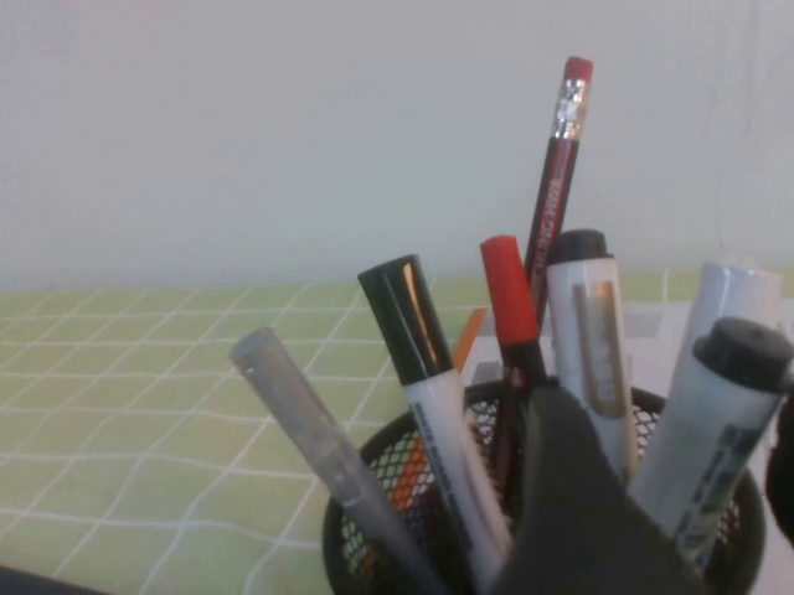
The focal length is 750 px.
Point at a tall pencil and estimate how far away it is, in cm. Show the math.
Pixel: (555, 174)
Endpoints: (531, 295), (581, 59)
Size in the image = √((581 − 531)² + (295 − 59)²) = 241 px
Physical size ≈ 6.1 cm
Distance from the camera = focal length × physical size ÷ size in the image = 750 × 6.1 ÷ 241 = 19.0 cm
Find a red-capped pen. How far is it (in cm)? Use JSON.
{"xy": [511, 299], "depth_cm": 18.5}
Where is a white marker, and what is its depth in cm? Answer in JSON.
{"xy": [732, 402], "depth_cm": 12.3}
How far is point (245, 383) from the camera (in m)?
0.43
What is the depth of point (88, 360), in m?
0.50
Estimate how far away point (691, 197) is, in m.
0.45
